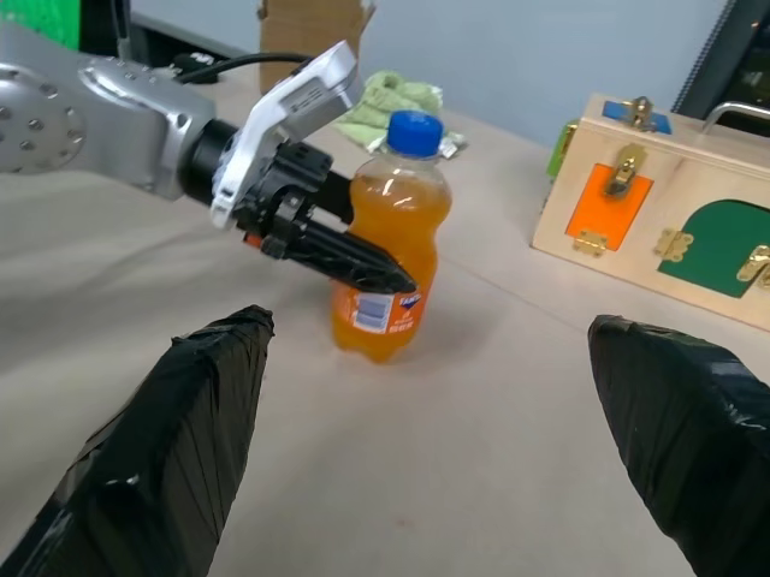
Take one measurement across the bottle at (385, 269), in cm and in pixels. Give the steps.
True span: about 14.3 cm
Endpoints: (368, 357), (417, 112)
Span in the image = sqrt((417 - 368)^2 + (357 - 112)^2) = 250 px
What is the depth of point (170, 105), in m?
0.230
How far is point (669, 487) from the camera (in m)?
0.073
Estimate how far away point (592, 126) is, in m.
0.370
